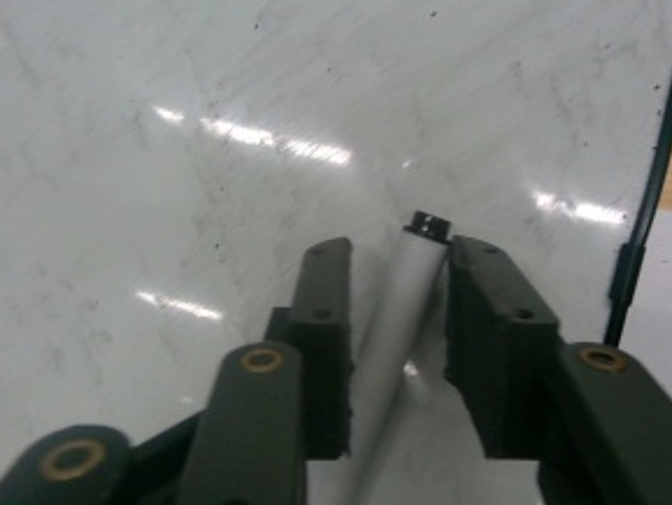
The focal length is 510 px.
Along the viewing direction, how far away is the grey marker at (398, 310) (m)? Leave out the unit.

0.091

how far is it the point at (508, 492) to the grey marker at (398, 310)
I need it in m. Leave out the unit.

0.052

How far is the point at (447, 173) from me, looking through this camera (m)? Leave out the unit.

0.108

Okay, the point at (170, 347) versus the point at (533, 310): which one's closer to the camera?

point at (533, 310)

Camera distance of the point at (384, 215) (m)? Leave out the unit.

0.111

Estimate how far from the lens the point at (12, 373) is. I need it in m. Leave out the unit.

0.132

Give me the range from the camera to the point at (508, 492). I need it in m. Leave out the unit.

0.108

